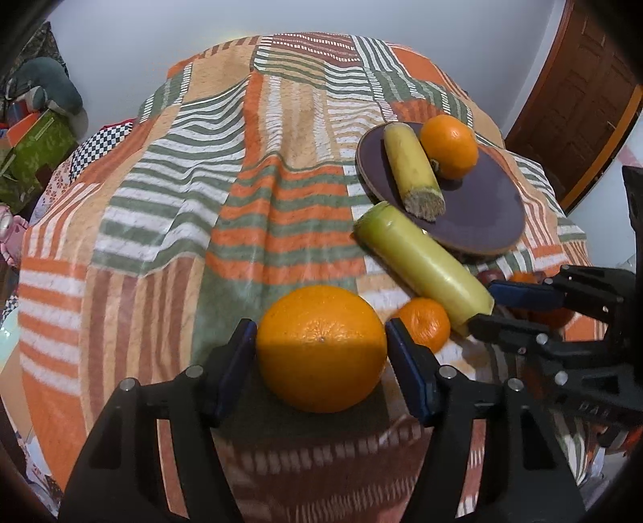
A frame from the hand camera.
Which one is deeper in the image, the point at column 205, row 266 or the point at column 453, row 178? point at column 453, row 178
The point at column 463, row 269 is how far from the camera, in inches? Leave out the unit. 5.6
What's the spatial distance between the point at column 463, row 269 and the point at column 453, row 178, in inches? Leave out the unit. 4.5
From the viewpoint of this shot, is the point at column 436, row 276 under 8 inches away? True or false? true
